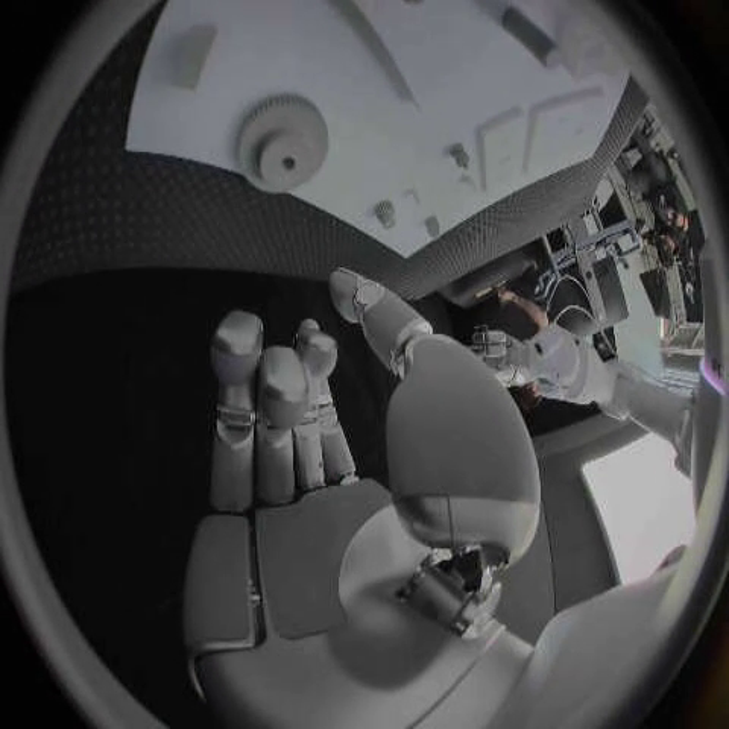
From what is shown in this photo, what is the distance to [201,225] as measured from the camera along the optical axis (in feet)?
0.417

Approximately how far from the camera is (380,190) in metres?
0.180

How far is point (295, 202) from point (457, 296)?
52.98 inches

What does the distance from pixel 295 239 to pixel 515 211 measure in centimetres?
40.5

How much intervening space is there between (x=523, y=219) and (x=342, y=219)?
420 millimetres

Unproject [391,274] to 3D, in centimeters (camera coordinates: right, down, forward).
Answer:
(6.9, -15.2, 41.7)

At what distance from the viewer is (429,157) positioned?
0.490 ft

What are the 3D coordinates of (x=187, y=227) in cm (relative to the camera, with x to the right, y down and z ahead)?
(-14.2, -9.0, 11.9)

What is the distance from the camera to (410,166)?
0.516 ft

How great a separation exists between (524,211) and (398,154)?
0.354m

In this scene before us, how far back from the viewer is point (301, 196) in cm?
15.4

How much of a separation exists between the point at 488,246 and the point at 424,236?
0.908 ft

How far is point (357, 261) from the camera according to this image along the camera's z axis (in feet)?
1.035

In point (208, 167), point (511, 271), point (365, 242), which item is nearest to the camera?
point (208, 167)

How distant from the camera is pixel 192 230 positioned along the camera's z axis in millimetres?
125

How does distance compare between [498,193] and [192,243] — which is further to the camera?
[498,193]

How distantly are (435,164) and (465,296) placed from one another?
1.381m

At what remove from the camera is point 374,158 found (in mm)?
140

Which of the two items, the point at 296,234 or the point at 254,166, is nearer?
the point at 254,166

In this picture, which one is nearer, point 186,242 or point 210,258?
point 186,242

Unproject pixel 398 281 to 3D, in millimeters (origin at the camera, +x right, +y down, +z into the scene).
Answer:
(97, -158, 477)

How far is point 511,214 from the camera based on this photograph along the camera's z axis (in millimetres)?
297

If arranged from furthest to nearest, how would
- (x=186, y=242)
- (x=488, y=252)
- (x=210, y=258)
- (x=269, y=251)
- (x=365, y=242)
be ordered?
(x=488, y=252), (x=365, y=242), (x=269, y=251), (x=210, y=258), (x=186, y=242)
